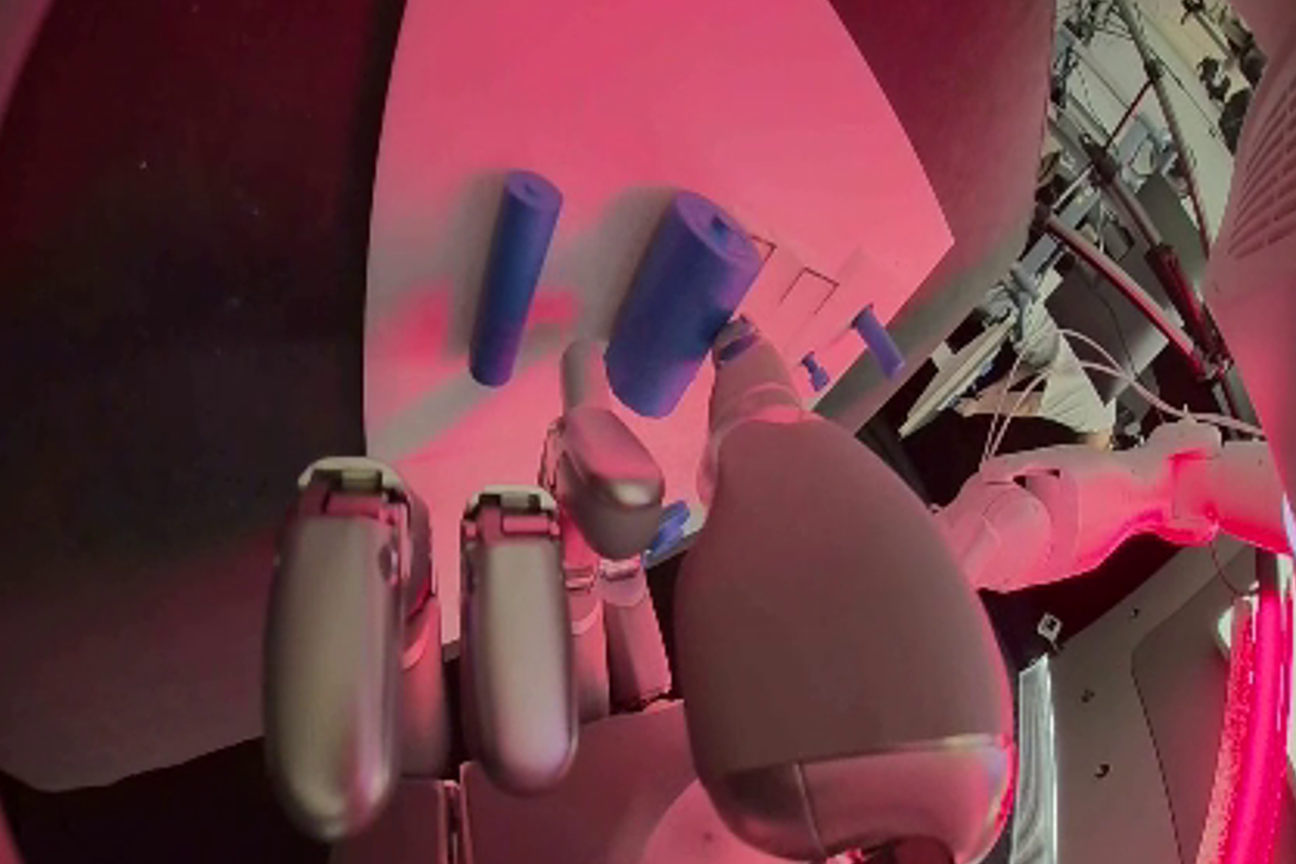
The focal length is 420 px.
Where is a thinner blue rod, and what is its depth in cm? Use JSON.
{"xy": [511, 278], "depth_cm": 9.9}
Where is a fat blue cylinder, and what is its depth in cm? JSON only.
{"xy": [682, 299], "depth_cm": 12.7}
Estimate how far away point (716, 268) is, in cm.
11.9
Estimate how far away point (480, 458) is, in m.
0.165
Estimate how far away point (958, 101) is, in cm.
15.9
